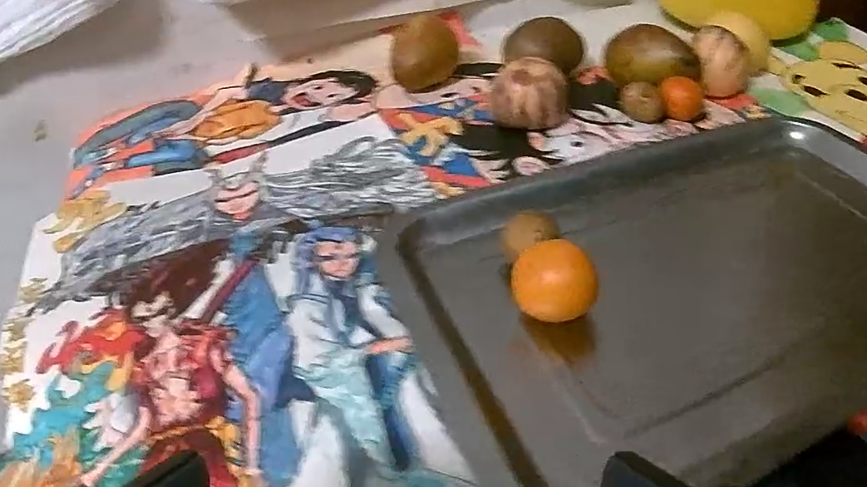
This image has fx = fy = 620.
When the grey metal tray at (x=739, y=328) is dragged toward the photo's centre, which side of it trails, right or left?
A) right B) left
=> A)
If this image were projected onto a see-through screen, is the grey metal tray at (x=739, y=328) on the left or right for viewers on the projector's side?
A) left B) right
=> B)
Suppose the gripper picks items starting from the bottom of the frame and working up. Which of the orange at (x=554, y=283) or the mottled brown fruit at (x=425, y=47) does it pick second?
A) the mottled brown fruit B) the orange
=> A)
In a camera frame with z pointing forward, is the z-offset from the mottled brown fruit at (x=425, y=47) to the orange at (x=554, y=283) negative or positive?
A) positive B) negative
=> B)
